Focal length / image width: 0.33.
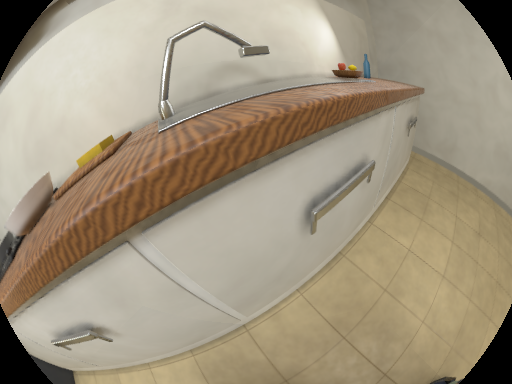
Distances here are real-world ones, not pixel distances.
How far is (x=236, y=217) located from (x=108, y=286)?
1.043 feet

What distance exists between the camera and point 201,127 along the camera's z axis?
0.700 feet

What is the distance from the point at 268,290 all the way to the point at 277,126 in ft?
1.976

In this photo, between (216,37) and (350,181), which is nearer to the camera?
(350,181)

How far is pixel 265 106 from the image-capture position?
0.238 metres

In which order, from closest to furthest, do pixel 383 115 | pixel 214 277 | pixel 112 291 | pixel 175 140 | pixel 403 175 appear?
pixel 175 140
pixel 112 291
pixel 214 277
pixel 383 115
pixel 403 175

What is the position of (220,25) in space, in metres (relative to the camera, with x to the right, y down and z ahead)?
(-0.176, -0.827, 0.530)

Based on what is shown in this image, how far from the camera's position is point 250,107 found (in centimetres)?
25.5

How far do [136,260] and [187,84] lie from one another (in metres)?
0.747

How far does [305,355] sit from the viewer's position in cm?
51.4

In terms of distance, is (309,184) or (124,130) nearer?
(309,184)

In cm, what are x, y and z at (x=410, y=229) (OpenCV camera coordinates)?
(115.2, 28.0, 85.8)

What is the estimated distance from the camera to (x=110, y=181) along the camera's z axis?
0.495 ft

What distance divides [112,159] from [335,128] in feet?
1.688

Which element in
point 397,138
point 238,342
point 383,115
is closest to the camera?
point 383,115

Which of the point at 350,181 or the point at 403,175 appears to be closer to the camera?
the point at 350,181

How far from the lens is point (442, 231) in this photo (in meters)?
0.710

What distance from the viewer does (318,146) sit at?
345 mm

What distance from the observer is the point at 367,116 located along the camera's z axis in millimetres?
423

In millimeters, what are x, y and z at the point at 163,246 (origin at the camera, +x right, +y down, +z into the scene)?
(-160, 94, 250)

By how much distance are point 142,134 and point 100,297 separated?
0.440 metres

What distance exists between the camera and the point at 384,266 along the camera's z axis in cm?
75.2

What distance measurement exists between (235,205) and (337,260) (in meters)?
0.894
